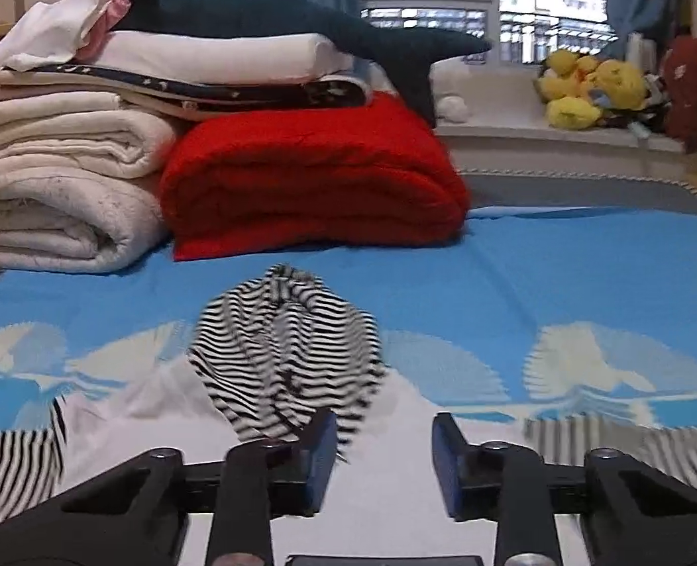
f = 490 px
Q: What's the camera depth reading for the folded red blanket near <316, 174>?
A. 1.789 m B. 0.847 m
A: B. 0.847 m
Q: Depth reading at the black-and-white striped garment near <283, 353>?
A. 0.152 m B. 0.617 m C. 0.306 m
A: B. 0.617 m
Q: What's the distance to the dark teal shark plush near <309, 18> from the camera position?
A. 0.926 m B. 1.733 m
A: A. 0.926 m
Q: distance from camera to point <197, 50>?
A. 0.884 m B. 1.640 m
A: A. 0.884 m
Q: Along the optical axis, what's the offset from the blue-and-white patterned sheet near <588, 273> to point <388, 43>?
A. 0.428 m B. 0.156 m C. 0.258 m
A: B. 0.156 m
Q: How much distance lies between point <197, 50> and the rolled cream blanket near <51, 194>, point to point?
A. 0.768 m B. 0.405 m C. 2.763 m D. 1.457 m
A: B. 0.405 m
